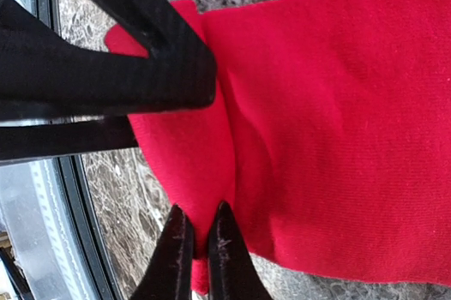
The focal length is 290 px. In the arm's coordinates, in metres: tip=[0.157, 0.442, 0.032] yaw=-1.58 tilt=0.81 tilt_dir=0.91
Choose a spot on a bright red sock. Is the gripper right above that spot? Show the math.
Bright red sock: pixel (338, 139)
Going straight down, the gripper lands at: (229, 203)
Offset right in the image ≈ 0.032 m
Offset up in the image ≈ 0.025 m
Image right, in the arm's axes = (cos(yaw), sin(yaw)) = (cos(-1.58), sin(-1.58)) = (-0.009, -1.000)
Image up, in the arm's axes = (-sin(yaw), cos(yaw)) = (1.000, -0.009)
Move = offset right × image right + offset up × image up = 0.032 × (-0.009, -1.000) + 0.025 × (1.000, -0.009) = (0.025, -0.032) m
Goal = tip + move = (0.157, 0.442) + (0.025, -0.032) = (0.182, 0.410) m
Length of the move = √(0.025² + (-0.032)²) = 0.041 m
Lined up (within 0.02 m)? 0.041 ≥ 0.02, so no
